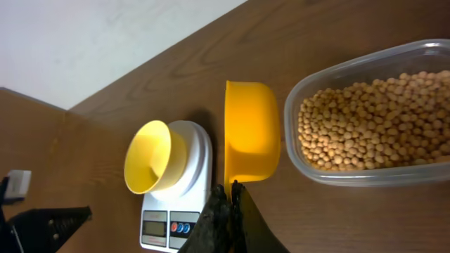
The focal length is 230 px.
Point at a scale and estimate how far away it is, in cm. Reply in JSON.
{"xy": [172, 204], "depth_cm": 37.7}
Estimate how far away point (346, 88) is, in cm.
24.7
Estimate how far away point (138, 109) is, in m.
0.61
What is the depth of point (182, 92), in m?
0.51
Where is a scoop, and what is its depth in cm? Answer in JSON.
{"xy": [252, 120], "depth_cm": 10.2}
